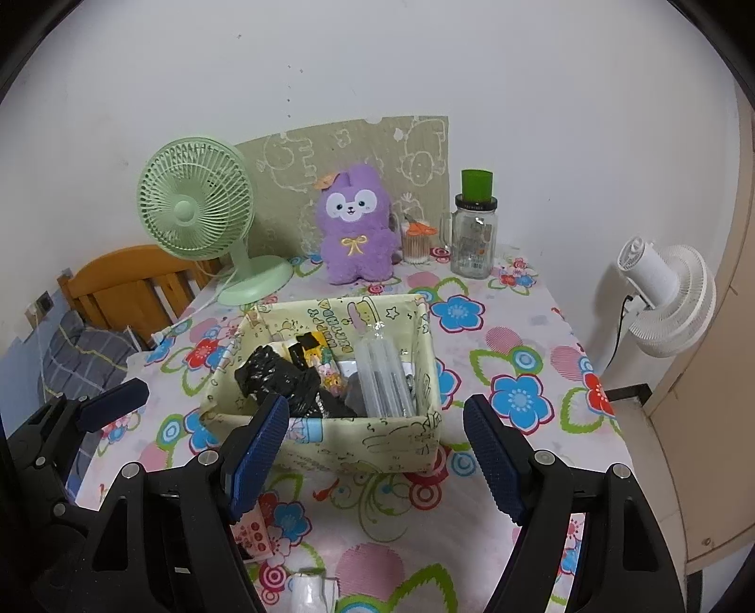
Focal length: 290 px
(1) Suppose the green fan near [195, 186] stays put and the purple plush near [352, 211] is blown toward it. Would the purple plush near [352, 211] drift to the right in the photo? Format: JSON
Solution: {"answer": "no"}
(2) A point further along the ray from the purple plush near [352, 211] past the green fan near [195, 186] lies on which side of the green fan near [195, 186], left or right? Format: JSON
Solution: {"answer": "left"}
